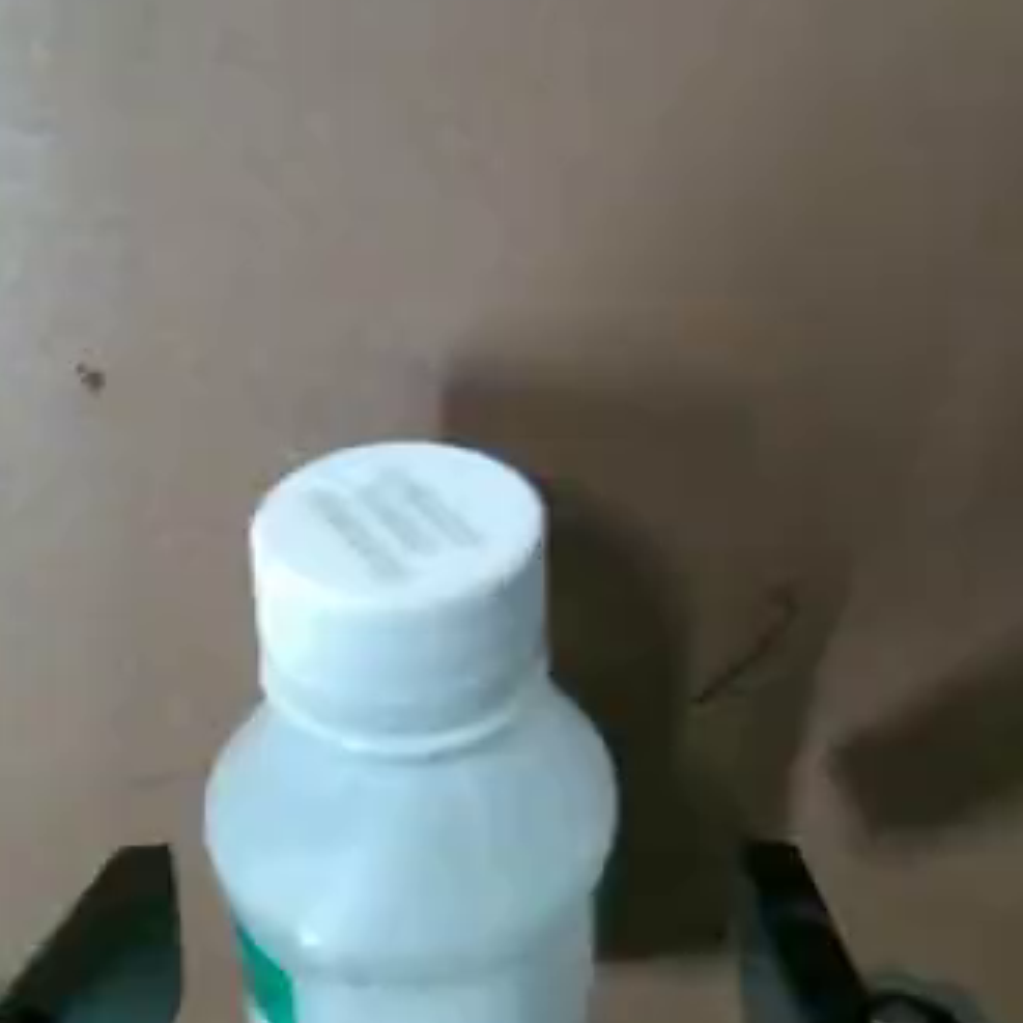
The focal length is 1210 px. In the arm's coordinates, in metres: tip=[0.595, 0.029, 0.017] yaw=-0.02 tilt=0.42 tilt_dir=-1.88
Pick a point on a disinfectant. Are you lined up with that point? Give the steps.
Disinfectant: pixel (399, 791)
Going straight down, the gripper lands at: (466, 874)
Offset right in the image ≈ -0.001 m
Offset up in the image ≈ 0.038 m
Image right, in the arm's axes = (cos(yaw), sin(yaw)) = (cos(-0.02), sin(-0.02)) = (1.000, -0.020)
Image up, in the arm's axes = (-sin(yaw), cos(yaw)) = (0.020, 1.000)
Move = offset right · image right + offset up · image up = -0.001 · (1.000, -0.020) + 0.038 · (0.020, 1.000) = (0.000, 0.038) m
Goal = tip + move = (0.595, 0.029) + (0.000, 0.038) = (0.595, 0.067) m
Length of the move = √(0.000² + 0.038²) = 0.038 m
Lined up (within 0.02 m)? 0.038 ≥ 0.02, so no
